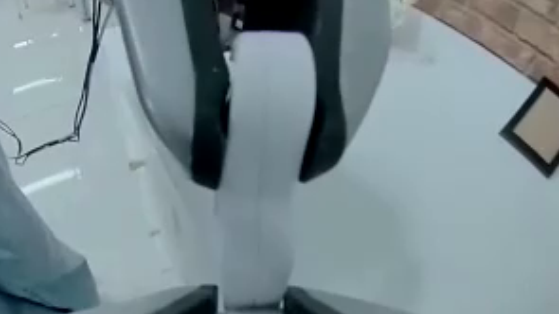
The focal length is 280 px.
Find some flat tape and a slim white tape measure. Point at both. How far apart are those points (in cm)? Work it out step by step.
Flat tape: pixel (247, 269), depth ≈ 8.3 cm
Slim white tape measure: pixel (264, 108), depth ≈ 7.4 cm
Gap across the image ≈ 4.8 cm
Depth gap = 8.3 - 7.4 = 0.9 cm
Straight-line distance = sqrt(gap across the image^2 + depth gap^2) = sqrt(4.8^2 + 0.9^2) = 4.9 cm
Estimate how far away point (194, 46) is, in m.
0.08
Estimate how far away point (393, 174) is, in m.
0.30
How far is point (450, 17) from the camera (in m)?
0.53
